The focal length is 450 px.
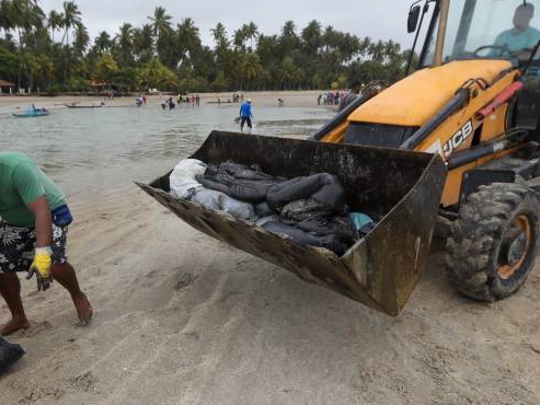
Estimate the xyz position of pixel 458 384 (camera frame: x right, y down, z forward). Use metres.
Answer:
(1.09, 1.09, 2.79)

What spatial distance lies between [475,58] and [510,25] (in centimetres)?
38

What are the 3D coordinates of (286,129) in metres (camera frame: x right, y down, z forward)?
(0.59, -3.22, 20.44)

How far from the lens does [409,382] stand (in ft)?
9.11

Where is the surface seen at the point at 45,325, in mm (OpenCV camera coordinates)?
(-1777, 974, 3270)

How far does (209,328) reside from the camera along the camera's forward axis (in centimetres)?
325

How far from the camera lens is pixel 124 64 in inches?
2879

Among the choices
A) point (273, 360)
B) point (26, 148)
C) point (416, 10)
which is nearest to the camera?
point (273, 360)

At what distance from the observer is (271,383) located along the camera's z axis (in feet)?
8.84

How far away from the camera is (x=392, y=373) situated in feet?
9.34

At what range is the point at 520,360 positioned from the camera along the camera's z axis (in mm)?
3075

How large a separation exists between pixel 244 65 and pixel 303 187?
248 feet

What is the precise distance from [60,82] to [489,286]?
69.9 metres

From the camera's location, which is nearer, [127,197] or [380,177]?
[380,177]

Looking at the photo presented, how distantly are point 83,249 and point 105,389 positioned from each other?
2.72m

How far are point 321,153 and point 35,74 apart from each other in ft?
223

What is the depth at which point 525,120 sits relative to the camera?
15.7 ft

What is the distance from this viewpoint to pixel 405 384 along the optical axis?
2756 mm

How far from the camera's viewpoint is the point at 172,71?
7540 centimetres

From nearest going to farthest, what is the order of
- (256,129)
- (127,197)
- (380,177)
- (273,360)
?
(273,360) → (380,177) → (127,197) → (256,129)

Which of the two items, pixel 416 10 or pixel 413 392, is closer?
pixel 413 392

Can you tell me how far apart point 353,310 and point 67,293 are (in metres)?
2.49

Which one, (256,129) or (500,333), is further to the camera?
(256,129)
